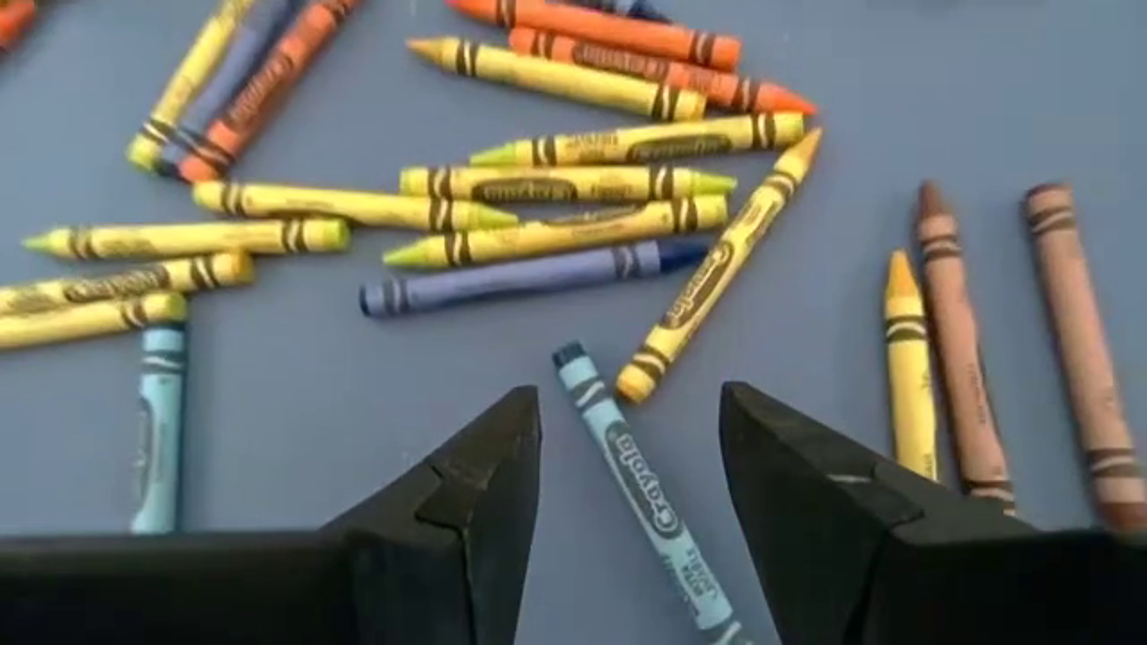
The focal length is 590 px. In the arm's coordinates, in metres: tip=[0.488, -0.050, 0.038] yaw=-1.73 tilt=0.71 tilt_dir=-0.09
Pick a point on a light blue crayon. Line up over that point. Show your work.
Light blue crayon: at (631, 470)
Going straight down, the gripper lands at: (622, 445)
Error right in the image ~ 0.002 m
Error up in the image ~ -0.006 m
Image right, in the arm's axes = (cos(yaw), sin(yaw)) = (cos(-1.73), sin(-1.73)) = (-0.159, -0.987)
Image up, in the arm's axes = (-sin(yaw), cos(yaw)) = (0.987, -0.159)
Move = error right * image right + error up * image up = 0.002 * (-0.159, -0.987) + (-0.006) * (0.987, -0.159) = (-0.006, -0.001) m
Target = tip + move = (0.488, -0.050) + (-0.006, -0.001) = (0.482, -0.051) m
Length of the move = sqrt((-0.006)**2 + (-0.001)**2) = 0.006 m
Lined up before the move (within 0.02 m)? 0.006 < 0.02, so yes
